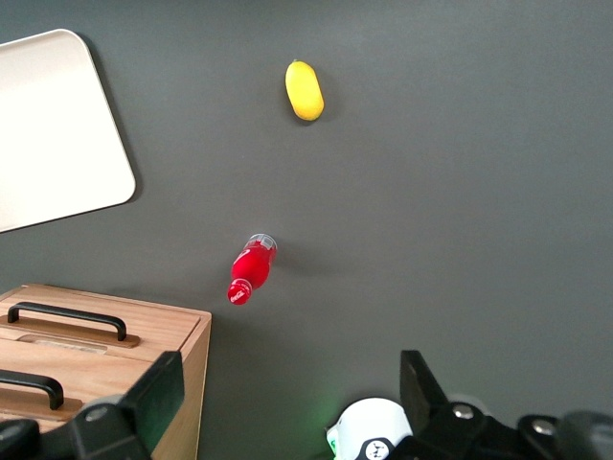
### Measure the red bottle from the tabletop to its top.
7.6 inches

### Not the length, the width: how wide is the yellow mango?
1.8 inches

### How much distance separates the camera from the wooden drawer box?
18.7 inches

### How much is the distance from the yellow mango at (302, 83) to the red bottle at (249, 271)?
10.4 inches

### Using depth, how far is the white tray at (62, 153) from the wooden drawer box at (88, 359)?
13.3 inches

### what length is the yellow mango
3.3 inches

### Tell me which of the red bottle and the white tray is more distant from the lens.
The white tray

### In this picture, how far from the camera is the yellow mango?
19.9 inches

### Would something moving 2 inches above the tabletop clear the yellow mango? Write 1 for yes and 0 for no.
0

